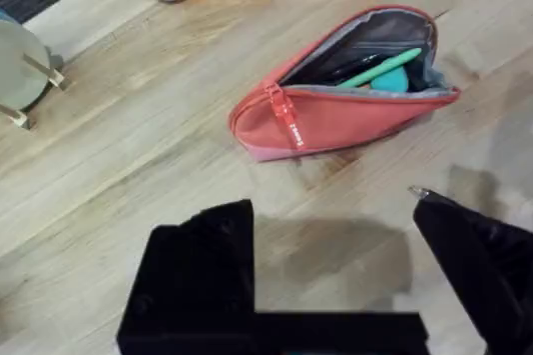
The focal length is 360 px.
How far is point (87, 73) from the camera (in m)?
0.478
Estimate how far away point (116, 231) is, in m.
0.436
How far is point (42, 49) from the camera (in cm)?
43.5
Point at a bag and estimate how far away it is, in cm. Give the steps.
Position in the image: (300, 116)
Opposite edges: (240, 142), (436, 42)
Size in the image = sqrt((436 - 240)**2 + (142 - 42)**2) = 220 px
Real size ~ 22.8 cm
Depth = focal length * real size / size in the image = 360 * 22.8 / 220 = 37.3 cm
